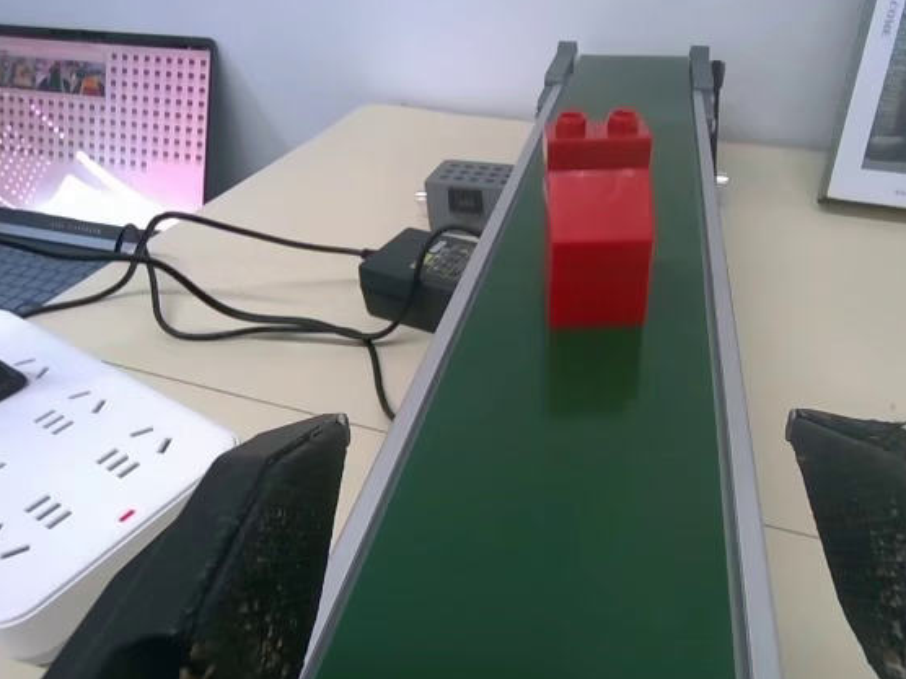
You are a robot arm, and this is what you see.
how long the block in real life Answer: 6.4 cm
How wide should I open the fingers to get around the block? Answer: 3.2 cm
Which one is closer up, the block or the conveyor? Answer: The conveyor
